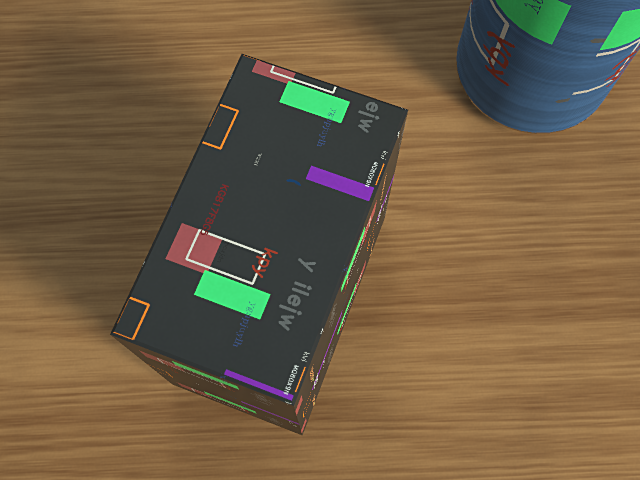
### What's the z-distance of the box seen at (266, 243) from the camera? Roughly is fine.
The camera sees the box seen at (266, 243) at a depth of 18 centimeters.

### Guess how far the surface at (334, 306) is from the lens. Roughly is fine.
In this image, the depth of the surface at (334, 306) is roughly 18 centimeters.

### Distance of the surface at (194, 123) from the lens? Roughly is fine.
The estimated depth of the surface at (194, 123) from the camera is 28 centimeters.

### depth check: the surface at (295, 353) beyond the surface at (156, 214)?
nope

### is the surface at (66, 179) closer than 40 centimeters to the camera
yep

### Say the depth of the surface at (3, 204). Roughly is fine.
The depth at the surface at (3, 204) is 27 centimeters.

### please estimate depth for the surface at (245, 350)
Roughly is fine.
The distance between the lens and the surface at (245, 350) is 17 centimeters.

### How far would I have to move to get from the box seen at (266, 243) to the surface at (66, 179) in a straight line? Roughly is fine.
The direct distance between the box seen at (266, 243) and the surface at (66, 179) works out to 12 centimeters.

